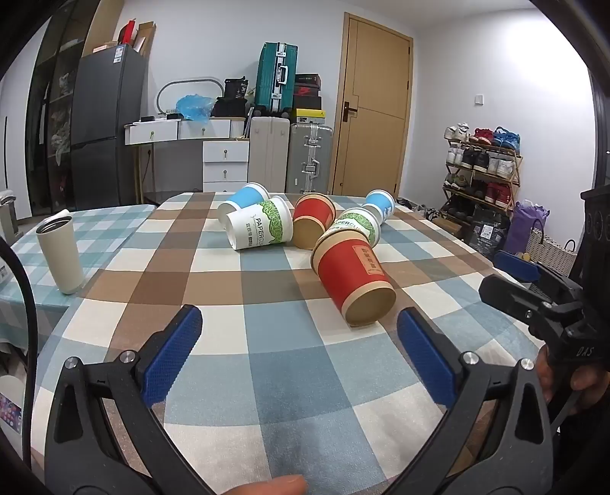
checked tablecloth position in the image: x=267, y=366
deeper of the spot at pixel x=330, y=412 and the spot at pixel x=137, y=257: The spot at pixel x=137, y=257
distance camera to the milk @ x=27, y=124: Not in the image
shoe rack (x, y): x=482, y=168
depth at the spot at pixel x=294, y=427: 13.0cm
